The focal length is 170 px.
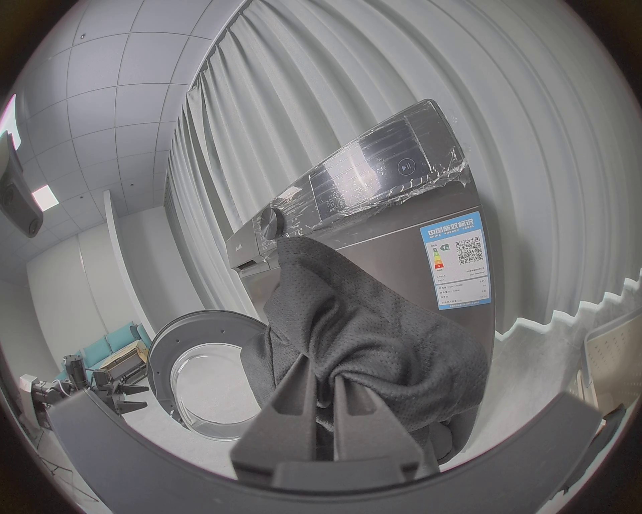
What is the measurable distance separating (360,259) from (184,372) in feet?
1.73

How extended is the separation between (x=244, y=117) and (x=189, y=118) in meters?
1.03

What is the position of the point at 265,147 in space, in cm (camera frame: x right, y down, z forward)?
(-35.5, -69.8, 96.5)

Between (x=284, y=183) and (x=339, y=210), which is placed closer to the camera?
(x=339, y=210)

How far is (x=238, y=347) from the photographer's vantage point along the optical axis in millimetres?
407

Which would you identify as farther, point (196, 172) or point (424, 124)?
point (196, 172)

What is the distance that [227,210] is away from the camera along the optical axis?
1.29m

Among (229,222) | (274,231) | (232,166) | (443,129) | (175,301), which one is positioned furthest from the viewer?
(175,301)

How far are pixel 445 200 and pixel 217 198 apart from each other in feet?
5.71

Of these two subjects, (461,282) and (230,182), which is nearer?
(461,282)

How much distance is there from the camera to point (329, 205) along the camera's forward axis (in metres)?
0.23

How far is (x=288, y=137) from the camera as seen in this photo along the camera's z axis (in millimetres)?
858

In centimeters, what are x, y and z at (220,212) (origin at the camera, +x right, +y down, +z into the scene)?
(-91.8, -40.3, 141.6)

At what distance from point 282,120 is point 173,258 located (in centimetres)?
371.0

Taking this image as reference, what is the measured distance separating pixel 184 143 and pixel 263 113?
133.8 centimetres

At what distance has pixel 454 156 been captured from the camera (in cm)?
12.4

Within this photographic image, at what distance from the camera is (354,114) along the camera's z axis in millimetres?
617

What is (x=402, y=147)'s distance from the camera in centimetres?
15.4

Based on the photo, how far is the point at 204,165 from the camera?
1.35 meters

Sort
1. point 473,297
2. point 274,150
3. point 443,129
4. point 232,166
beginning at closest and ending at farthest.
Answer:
point 443,129
point 473,297
point 274,150
point 232,166

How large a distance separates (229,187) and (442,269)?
4.851 feet

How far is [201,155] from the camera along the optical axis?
1.31m

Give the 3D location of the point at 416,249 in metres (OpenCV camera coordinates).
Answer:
(0.110, -0.009, 0.187)
